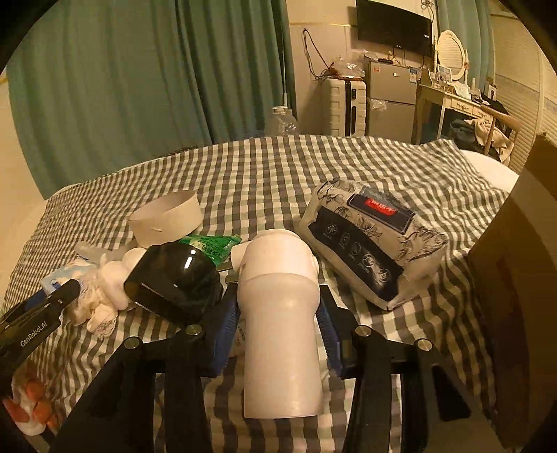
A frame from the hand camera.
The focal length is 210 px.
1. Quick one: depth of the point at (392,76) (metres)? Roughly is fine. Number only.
1.06
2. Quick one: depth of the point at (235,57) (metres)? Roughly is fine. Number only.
1.36
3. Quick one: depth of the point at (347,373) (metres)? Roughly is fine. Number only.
0.06
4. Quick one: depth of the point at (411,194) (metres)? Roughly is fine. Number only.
0.23
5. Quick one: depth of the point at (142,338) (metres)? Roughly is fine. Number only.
0.15
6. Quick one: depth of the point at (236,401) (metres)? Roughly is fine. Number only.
0.11
